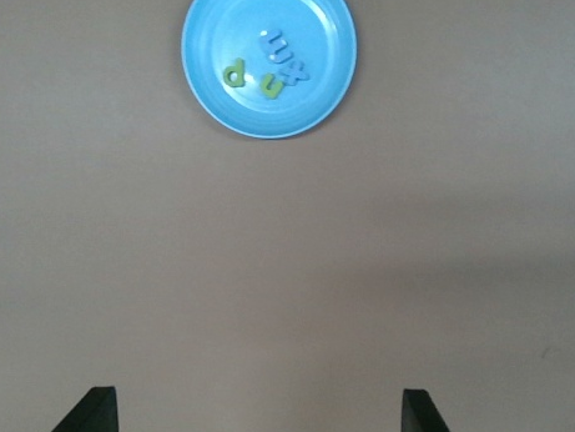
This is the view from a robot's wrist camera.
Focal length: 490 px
- How much further from the camera does the surface at (566, 182) appear to be than the surface at (65, 422)?
- 0.476 metres
- i need the depth for the surface at (146, 151)
- 0.601 metres
- Report the depth value at the surface at (60, 378).
- 0.645 metres
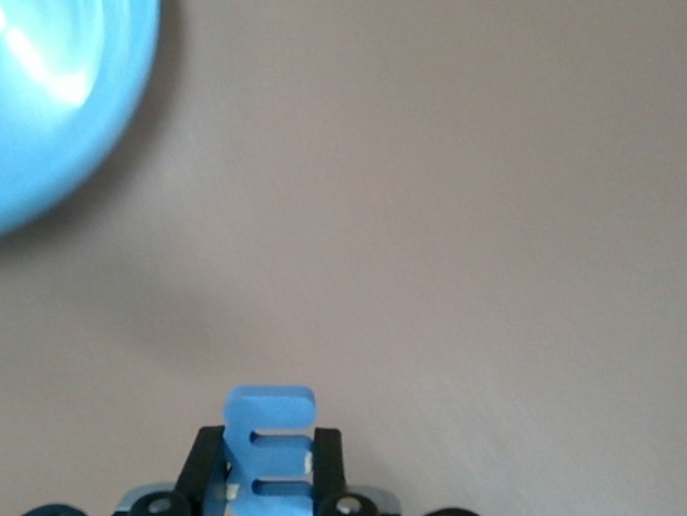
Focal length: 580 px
- How much further from the camera does the surface at (650, 69) appear to be than the surface at (192, 461)?
- 0.140 metres
- i need the depth for the surface at (648, 170)
- 0.275 metres
- Report the depth value at the surface at (224, 322).
- 0.247 metres
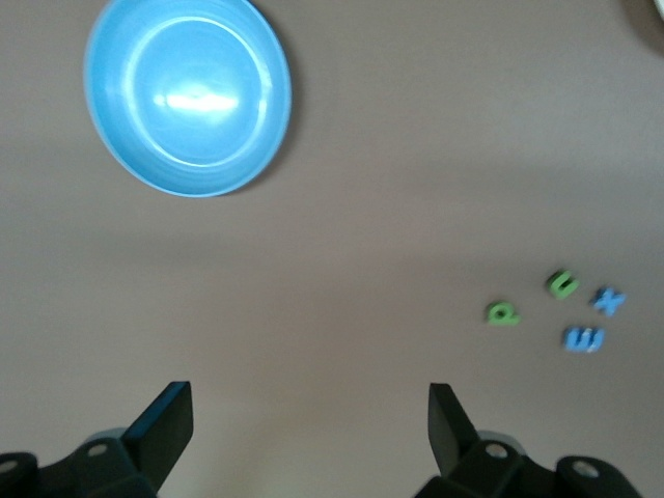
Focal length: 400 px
- i need the depth for the surface at (66, 293)
- 0.477 metres
- Report the depth value at the surface at (516, 400).
- 0.478 metres
